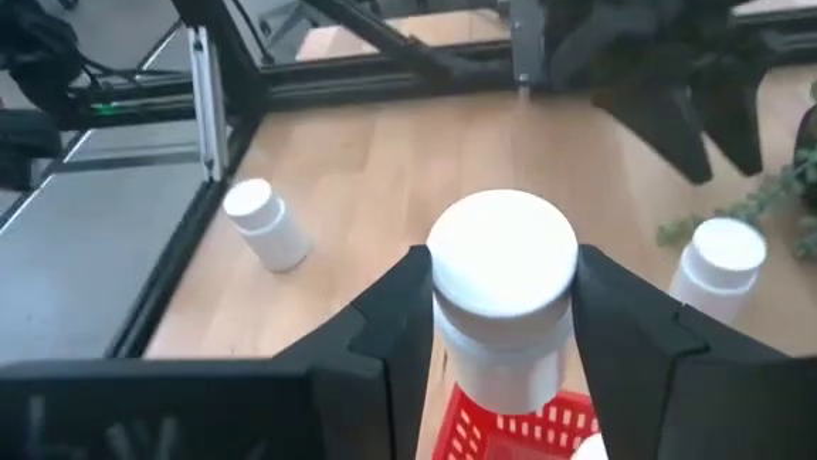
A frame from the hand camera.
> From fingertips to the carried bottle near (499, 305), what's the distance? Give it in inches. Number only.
0.6
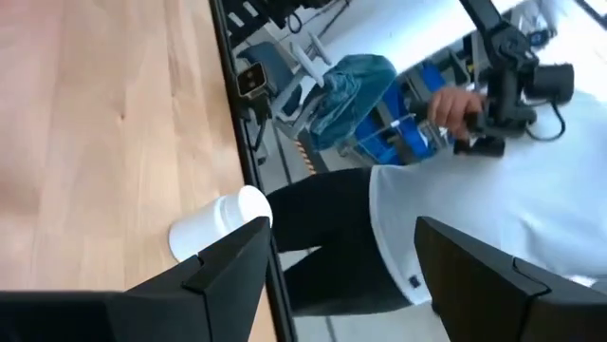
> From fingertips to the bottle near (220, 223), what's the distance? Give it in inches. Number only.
5.0
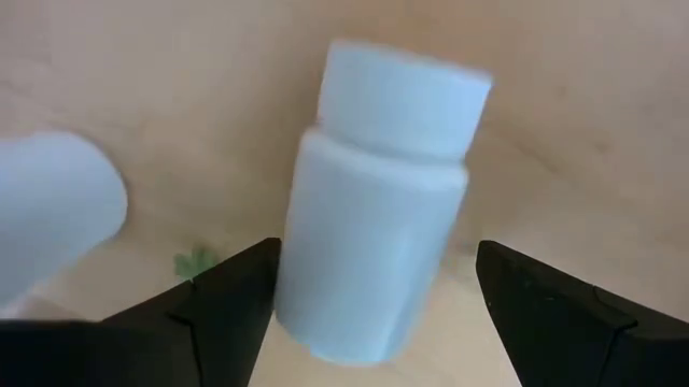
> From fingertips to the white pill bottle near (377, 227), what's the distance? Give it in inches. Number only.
1.4
